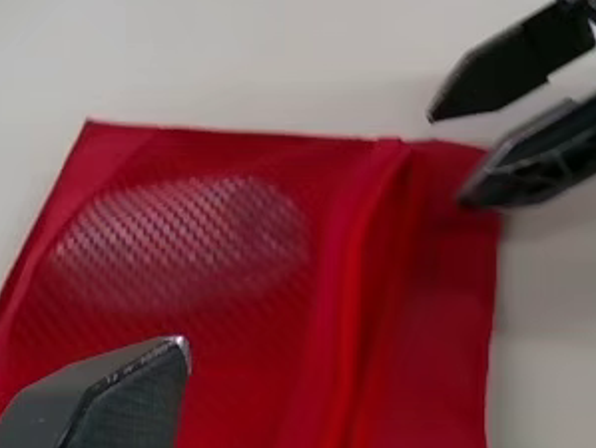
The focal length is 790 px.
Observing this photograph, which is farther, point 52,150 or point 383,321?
point 52,150

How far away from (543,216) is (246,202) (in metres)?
0.107

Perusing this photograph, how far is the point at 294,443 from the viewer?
0.204 meters

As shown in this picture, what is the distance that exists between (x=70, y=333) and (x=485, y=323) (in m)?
0.132

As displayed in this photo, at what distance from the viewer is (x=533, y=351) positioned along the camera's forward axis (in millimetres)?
235

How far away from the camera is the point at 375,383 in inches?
8.79

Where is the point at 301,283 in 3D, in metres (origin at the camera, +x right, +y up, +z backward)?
(0.002, -0.019, -0.252)

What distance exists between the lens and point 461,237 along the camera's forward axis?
27.1 cm

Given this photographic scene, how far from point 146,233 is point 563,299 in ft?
0.468

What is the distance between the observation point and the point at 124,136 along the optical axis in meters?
0.346

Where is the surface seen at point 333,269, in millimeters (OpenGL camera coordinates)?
(12, -15, -250)

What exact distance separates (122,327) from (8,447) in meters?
0.185

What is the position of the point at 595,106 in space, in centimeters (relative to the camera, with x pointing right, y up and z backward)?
(9.5, 3.8, -24.4)

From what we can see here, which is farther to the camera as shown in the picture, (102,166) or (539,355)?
(102,166)

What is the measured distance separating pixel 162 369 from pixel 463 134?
0.248 metres

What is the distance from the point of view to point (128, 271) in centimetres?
26.8

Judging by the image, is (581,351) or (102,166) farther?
(102,166)

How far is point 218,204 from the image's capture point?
0.280m

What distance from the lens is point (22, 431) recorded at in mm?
73

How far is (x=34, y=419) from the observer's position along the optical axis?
0.075m

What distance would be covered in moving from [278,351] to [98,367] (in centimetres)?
15.1
